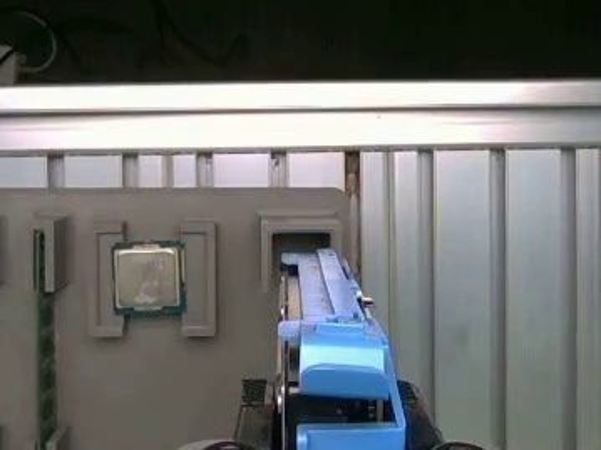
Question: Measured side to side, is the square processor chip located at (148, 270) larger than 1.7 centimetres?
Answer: Yes

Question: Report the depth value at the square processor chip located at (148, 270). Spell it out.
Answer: Thirty-four centimetres

